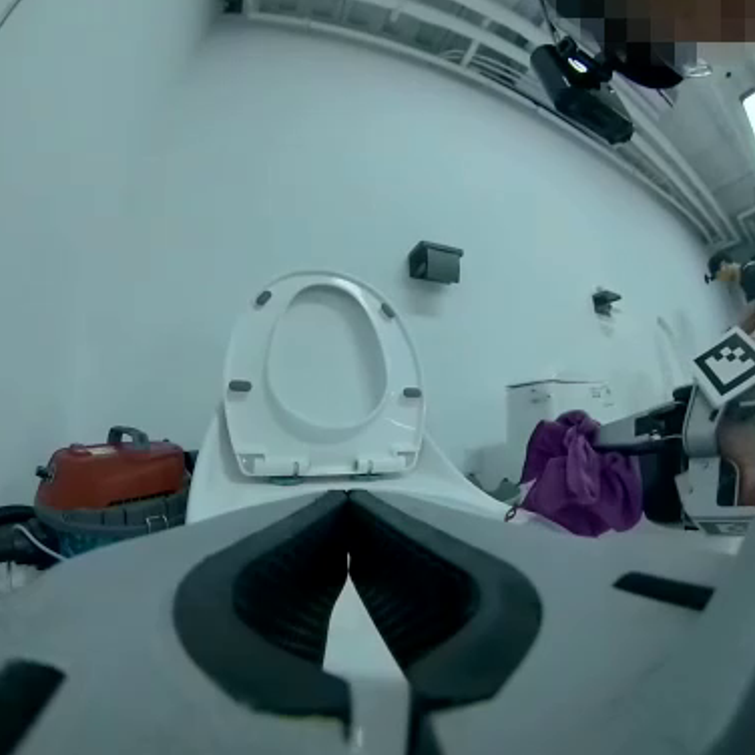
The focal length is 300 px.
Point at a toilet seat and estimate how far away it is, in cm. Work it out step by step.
Location: (324, 378)
Edge pixels: (225, 374), (420, 374)
Span in pixels = 420 − 225 = 195 px
Real span ≈ 36.1 cm
Distance = focal length × real span / span in pixels = 300 × 36.1 / 195 = 55.5 cm
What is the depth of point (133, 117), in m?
0.872
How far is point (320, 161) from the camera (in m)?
1.073
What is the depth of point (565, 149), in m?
1.621
